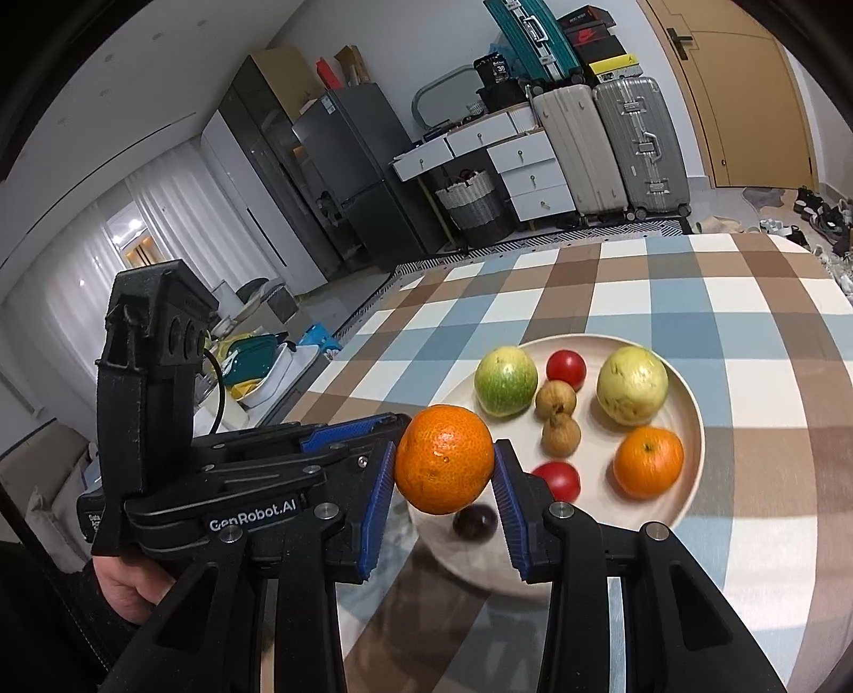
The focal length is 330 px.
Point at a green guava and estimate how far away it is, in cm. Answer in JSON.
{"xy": [505, 380], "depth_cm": 22.5}
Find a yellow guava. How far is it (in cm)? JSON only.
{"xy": [632, 385], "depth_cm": 16.5}
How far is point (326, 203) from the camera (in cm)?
233.8
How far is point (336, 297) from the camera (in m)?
2.719
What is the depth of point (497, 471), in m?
0.106
